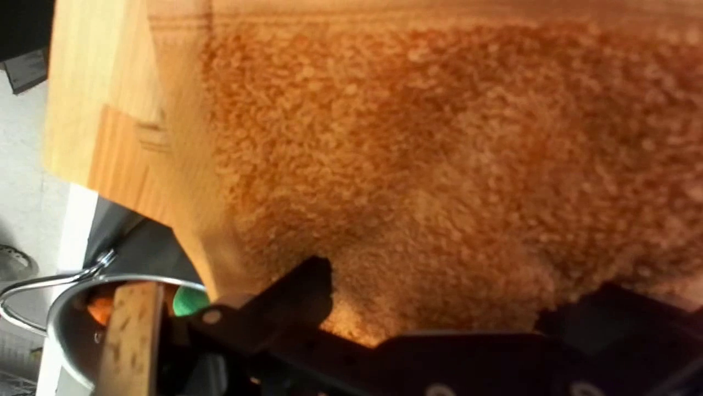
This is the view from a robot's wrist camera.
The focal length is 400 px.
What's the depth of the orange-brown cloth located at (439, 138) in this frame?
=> About 10.8 centimetres
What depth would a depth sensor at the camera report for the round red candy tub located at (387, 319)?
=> Not in frame
